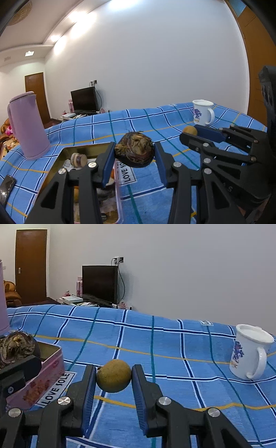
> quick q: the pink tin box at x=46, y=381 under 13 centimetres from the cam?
No.
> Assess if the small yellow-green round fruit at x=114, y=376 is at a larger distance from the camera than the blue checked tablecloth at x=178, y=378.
No.
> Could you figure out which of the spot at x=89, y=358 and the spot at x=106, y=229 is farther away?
The spot at x=106, y=229.
